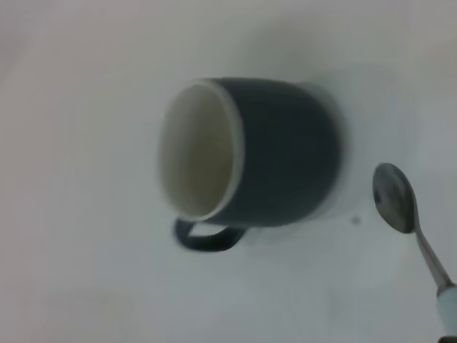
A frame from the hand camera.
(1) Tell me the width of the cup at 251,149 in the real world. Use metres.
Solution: The cup at 251,149 measures 0.109 metres across.
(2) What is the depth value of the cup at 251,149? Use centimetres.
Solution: Measured from the camera, the cup at 251,149 is 29.2 centimetres away.
